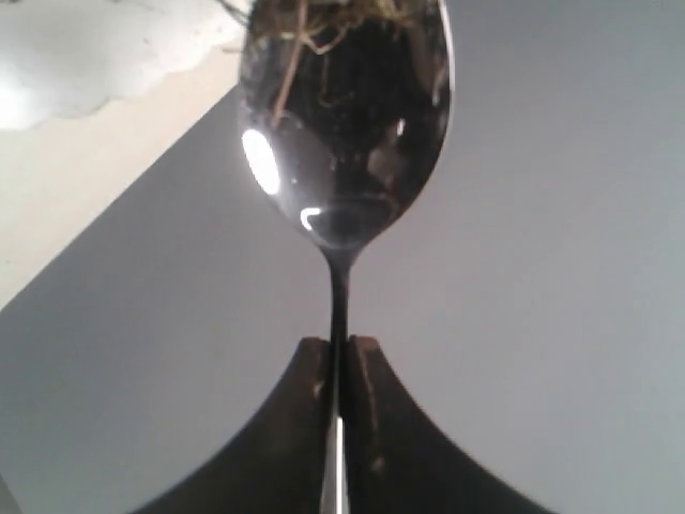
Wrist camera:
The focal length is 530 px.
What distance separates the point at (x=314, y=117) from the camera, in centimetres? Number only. 10.3
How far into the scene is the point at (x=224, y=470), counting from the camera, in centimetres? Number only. 6.8
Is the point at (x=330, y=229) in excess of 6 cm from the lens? yes
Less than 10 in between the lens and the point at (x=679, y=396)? no
